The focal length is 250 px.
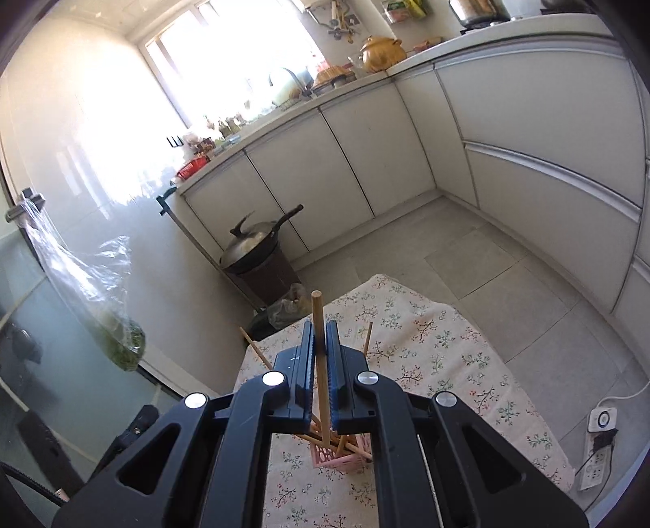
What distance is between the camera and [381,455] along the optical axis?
50mm

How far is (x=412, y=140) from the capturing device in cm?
111.1

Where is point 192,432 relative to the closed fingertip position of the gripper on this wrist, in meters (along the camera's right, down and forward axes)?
(-0.037, 0.009, -0.077)

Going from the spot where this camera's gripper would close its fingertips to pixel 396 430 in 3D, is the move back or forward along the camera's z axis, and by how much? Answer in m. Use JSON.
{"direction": "back", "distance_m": 0.074}

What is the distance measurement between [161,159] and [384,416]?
1.458 meters

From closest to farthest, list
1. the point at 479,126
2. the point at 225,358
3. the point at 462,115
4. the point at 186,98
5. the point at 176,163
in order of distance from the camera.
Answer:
the point at 479,126, the point at 462,115, the point at 225,358, the point at 176,163, the point at 186,98

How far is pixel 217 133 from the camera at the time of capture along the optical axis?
148.1 cm

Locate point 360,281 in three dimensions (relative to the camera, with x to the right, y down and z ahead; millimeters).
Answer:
(184, 59, 1139)

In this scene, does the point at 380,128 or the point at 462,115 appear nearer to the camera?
the point at 462,115

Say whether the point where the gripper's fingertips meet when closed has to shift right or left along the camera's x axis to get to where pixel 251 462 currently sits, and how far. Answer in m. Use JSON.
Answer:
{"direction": "left", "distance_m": 0.018}

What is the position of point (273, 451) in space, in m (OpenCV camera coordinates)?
(-0.098, 0.378, 0.410)

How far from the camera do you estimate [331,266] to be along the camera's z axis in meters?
1.346

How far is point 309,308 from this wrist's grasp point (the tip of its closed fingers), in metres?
1.023

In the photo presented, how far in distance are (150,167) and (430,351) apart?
1323 millimetres

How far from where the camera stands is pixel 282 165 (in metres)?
1.125

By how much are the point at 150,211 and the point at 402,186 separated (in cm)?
123.2

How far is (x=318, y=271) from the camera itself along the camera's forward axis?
1372 mm

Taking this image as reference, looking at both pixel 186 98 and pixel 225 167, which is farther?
pixel 186 98

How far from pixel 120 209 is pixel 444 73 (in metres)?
1.234

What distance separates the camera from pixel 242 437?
5.3 cm

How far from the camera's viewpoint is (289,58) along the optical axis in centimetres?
126.1

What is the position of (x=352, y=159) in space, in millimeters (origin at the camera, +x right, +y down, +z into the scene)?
(154, -537, 1150)

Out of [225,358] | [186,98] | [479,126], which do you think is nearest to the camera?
[479,126]

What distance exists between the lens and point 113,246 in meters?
0.354

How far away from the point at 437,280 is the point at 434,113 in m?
0.704

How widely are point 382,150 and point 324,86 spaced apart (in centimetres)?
48.7

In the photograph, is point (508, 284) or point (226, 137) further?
point (226, 137)
